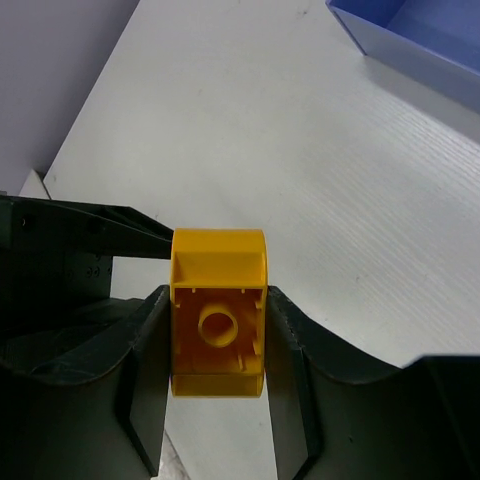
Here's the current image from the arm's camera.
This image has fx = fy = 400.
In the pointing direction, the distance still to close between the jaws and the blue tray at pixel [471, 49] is 20.7 centimetres.
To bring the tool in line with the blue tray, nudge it right.
